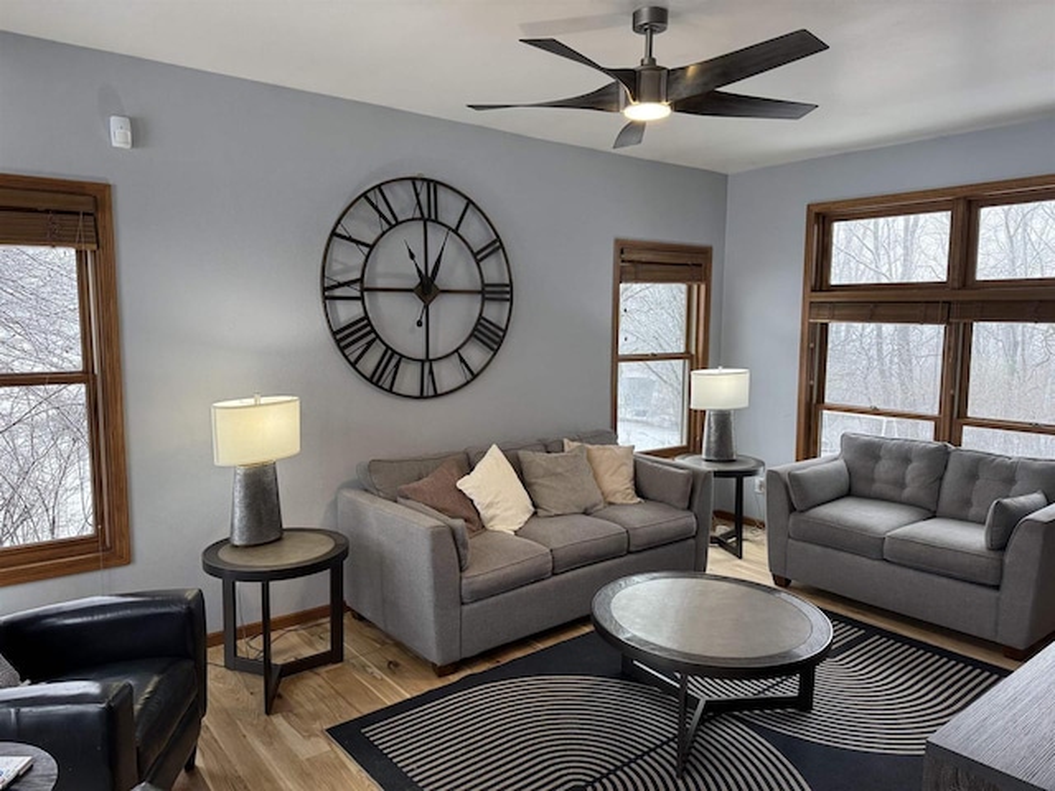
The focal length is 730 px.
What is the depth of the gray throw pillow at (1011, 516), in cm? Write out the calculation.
Endpoints: (1041, 492), (986, 548)
Physical span ≈ 37.2 cm
Apparent span = √((1041 − 986)² + (548 − 492)²) = 78 px
Depth = focal length × physical span / apparent span = 730 × 37.2 / 78 = 348.2 cm
